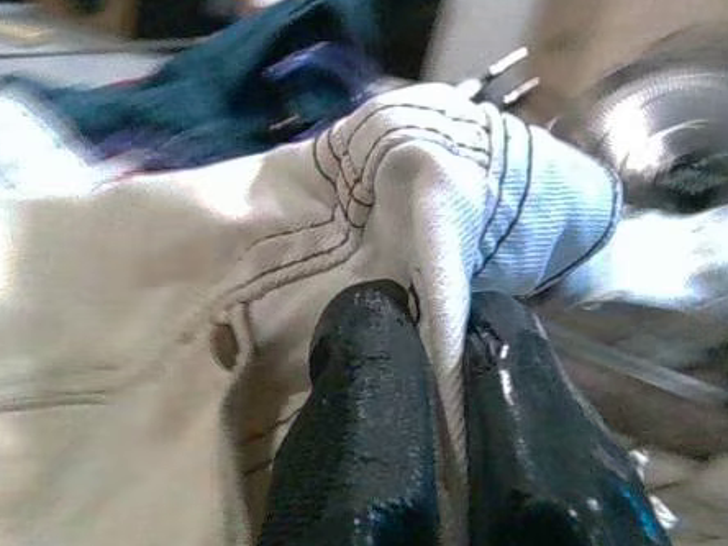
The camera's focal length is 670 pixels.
> Answer this for the image: the surface at (294, 159) closer to the camera than the surface at (397, 151)?
no
> What's the depth of the surface at (489, 312) in this frame? A rough figure will do.
about 80 mm
> What's the depth to the surface at (382, 199)? A rough figure will do.
about 98 mm
> Is the surface at (459, 425) farther from the camera than the surface at (230, 266), or is it the other way around?
the surface at (230, 266)
> For this image, determine the depth of the surface at (443, 541). A rough figure will do.
about 66 mm
> The surface at (230, 266) from the surface at (489, 312), distance? A rough figure will do.
about 60 mm
